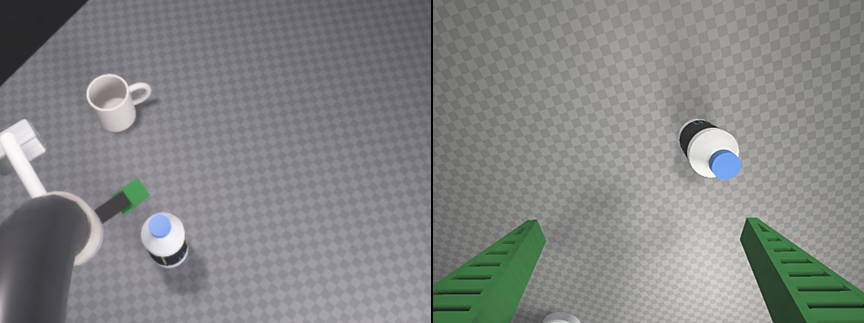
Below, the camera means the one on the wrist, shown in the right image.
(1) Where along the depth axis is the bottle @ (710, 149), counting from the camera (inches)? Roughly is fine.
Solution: Depth: 9 in.
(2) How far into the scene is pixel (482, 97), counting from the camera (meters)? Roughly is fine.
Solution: Depth: 0.33 m.
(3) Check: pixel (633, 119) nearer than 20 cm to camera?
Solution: Nope.
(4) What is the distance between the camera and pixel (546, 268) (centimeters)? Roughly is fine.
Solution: 44 cm.
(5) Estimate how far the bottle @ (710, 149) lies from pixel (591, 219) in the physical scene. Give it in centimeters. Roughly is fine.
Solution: Straight line: 27 cm.
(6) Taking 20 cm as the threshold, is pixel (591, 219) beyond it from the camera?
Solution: Yep.
